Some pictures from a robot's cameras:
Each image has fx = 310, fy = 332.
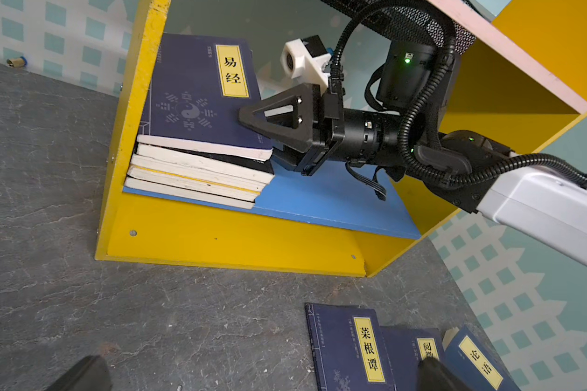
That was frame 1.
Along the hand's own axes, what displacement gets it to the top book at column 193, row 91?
Left by 2.6in, up by 1.3in, forward by 11.5in

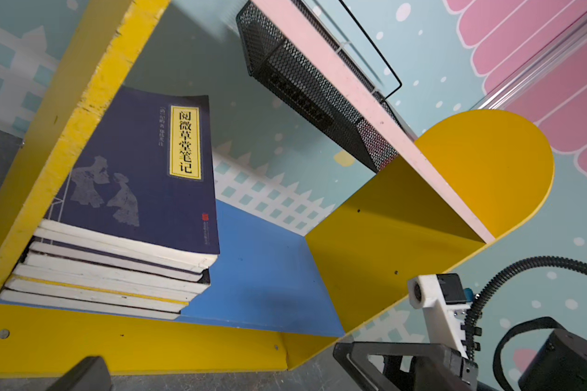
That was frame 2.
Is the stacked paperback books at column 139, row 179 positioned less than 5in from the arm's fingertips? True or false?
False

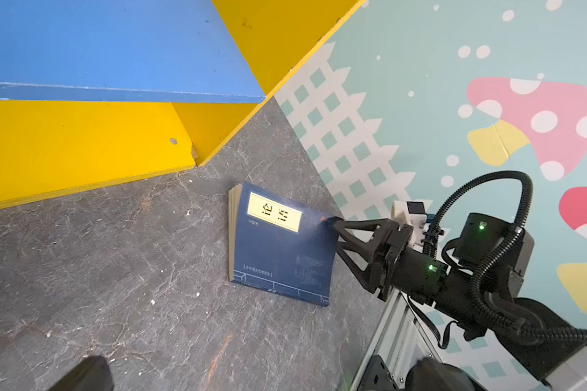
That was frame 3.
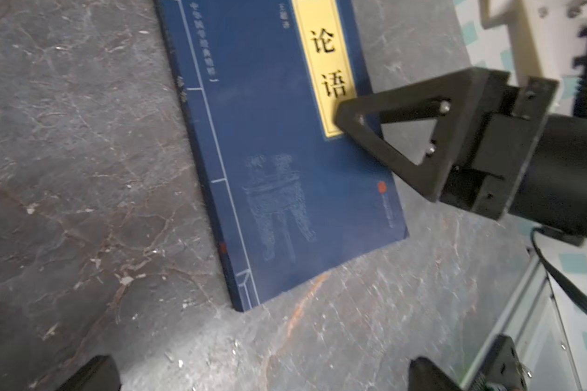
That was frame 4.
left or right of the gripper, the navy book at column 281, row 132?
Right

